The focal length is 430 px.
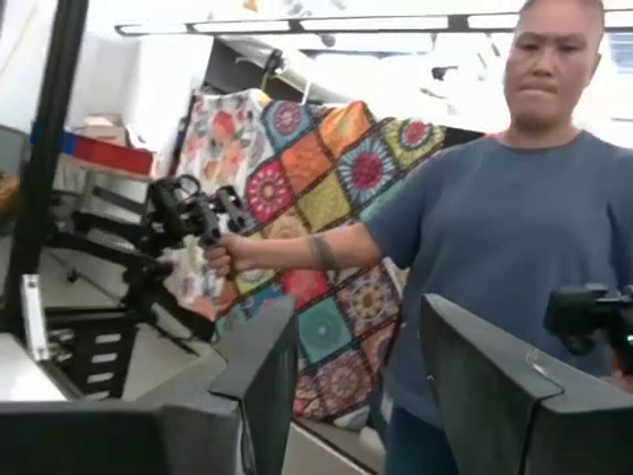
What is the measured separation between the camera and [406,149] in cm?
252.3

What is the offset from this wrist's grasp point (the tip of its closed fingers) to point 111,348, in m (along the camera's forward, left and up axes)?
(0.813, 0.457, -0.222)

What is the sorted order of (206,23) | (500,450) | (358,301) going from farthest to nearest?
(206,23)
(358,301)
(500,450)

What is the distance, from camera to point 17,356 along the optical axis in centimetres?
67.0

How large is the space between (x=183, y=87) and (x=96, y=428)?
4435 millimetres

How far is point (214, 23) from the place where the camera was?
12.553ft

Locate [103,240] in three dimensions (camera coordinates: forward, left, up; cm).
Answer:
(90.8, 45.4, -0.7)

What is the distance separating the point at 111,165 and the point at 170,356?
1.42m

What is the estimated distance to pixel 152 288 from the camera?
3.113ft

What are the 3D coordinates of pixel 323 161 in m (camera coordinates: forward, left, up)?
(2.766, -0.046, 0.488)

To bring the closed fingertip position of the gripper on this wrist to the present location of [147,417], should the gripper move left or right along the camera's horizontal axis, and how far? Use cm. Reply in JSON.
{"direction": "left", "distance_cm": 2.5}

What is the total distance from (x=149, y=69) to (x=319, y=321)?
285.6cm

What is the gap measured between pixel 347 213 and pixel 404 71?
2130 mm

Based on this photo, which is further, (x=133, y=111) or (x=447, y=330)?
(x=133, y=111)

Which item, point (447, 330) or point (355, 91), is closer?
point (447, 330)

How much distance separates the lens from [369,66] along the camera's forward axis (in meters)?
4.26

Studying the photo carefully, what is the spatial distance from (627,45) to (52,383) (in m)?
3.95

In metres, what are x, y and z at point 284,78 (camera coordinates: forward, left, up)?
(4.479, 0.339, 1.661)

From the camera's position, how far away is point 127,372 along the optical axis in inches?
38.11

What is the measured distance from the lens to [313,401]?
2793 mm

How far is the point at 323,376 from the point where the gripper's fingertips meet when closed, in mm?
2814

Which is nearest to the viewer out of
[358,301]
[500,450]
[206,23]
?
[500,450]

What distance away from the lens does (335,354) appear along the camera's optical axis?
2.75 m

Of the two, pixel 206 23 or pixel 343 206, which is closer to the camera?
pixel 343 206

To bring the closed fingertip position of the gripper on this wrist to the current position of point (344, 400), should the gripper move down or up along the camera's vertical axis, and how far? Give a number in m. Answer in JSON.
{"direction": "down", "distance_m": 1.021}

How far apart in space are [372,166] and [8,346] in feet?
7.17

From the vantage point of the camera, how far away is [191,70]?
4082 mm
